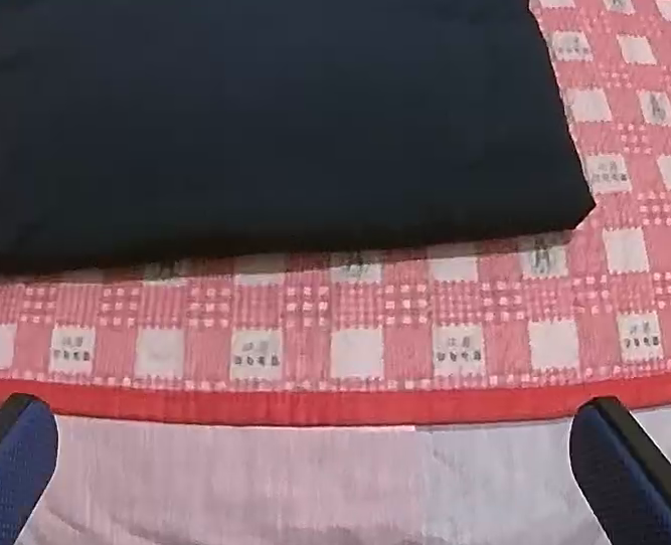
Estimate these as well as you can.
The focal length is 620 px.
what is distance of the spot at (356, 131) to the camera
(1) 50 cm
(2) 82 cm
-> (1) 50 cm
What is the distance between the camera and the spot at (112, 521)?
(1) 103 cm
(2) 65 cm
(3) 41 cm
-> (3) 41 cm
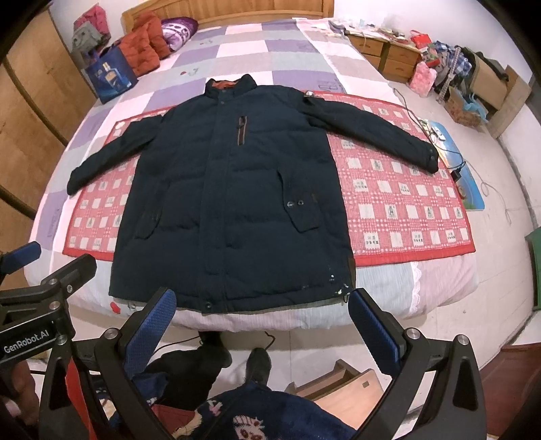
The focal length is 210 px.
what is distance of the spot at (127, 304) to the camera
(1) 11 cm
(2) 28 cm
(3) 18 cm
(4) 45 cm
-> (4) 45 cm
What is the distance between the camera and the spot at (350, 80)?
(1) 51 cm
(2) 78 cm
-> (2) 78 cm
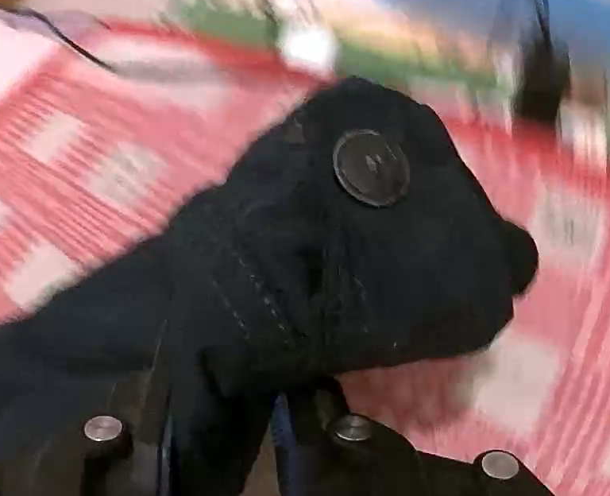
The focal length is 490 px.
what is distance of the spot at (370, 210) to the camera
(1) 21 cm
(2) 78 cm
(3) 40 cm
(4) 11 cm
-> (4) 11 cm
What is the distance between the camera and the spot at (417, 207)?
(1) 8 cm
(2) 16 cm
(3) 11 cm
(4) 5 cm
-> (3) 11 cm
